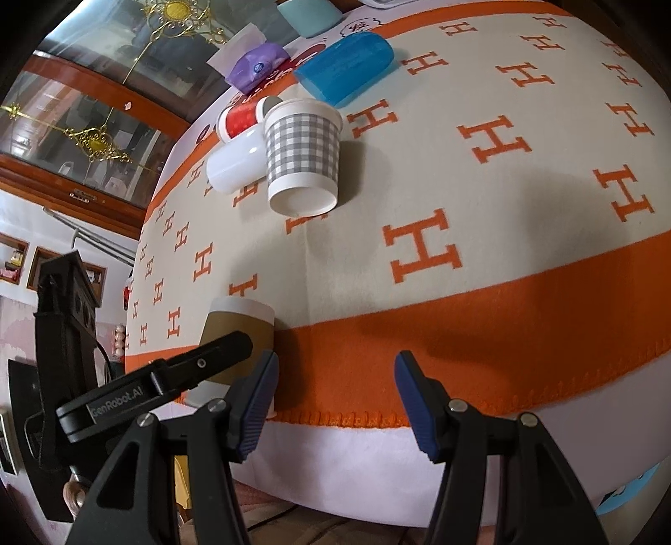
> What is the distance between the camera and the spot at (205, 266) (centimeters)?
30.1 cm
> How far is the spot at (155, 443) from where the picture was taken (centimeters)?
5.4 cm
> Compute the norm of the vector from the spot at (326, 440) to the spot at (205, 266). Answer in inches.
10.0 in
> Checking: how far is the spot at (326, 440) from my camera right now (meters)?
0.166 m
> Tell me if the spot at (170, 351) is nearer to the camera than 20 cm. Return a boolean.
false
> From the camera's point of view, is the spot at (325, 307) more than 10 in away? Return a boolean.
false
